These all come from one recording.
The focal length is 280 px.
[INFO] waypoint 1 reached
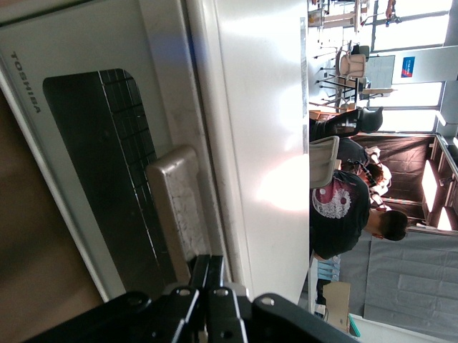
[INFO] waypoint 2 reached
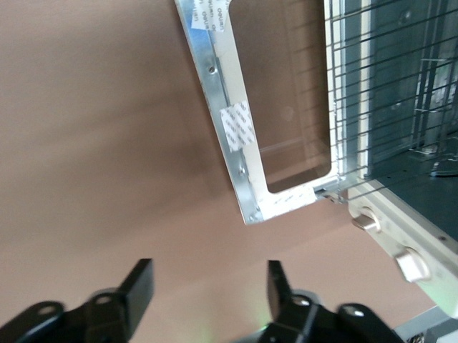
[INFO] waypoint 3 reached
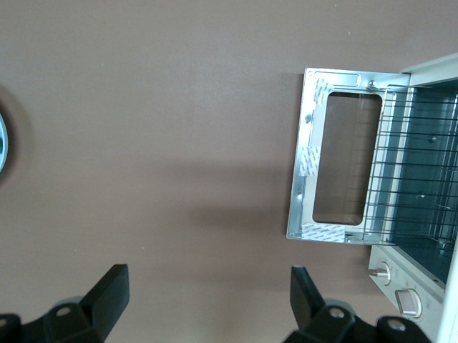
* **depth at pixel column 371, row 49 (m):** 0.463
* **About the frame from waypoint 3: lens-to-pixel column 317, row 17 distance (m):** 0.454
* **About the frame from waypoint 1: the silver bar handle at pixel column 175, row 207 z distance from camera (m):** 0.134
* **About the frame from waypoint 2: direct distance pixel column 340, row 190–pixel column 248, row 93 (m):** 0.180
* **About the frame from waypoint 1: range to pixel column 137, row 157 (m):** 0.309
